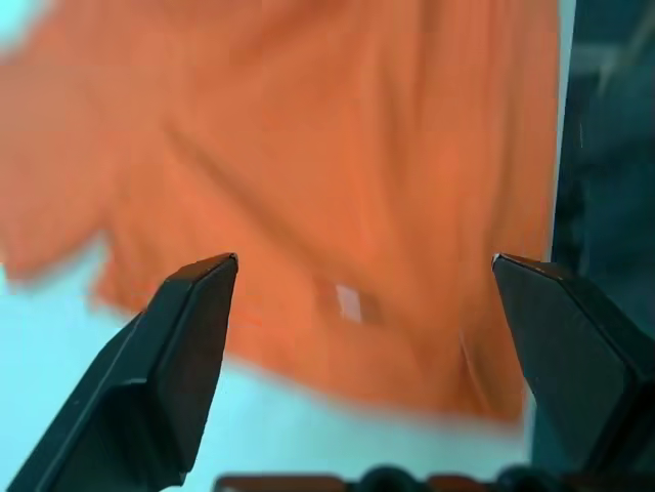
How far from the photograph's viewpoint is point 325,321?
21.9cm

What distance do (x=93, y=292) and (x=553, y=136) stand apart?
308 millimetres

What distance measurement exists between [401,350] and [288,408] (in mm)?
70

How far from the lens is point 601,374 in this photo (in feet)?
0.212

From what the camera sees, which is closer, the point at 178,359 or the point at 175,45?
the point at 178,359

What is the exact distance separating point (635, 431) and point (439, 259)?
5.93 inches

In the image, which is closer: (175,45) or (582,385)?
(582,385)

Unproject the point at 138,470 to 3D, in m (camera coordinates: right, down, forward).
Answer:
(-0.031, 0.037, 0.065)

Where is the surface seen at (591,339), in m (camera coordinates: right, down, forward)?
(0.045, 0.016, 0.067)

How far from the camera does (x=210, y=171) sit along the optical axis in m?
0.273

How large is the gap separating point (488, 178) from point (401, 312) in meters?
0.087

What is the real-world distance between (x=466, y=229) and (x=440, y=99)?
0.279 feet

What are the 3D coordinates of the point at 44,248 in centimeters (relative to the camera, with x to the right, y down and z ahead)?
(-21.0, 0.1, 29.8)

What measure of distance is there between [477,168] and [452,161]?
0.56 inches

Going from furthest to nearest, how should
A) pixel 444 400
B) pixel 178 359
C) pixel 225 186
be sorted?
pixel 225 186 → pixel 444 400 → pixel 178 359

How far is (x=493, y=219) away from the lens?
21.1cm

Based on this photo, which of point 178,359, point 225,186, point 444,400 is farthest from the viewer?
point 225,186

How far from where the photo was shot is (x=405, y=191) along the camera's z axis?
0.751 ft

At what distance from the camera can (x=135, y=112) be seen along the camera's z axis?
0.314 metres

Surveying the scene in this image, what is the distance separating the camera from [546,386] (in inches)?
3.15

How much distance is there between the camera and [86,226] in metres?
0.296

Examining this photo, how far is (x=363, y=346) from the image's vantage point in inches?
8.21
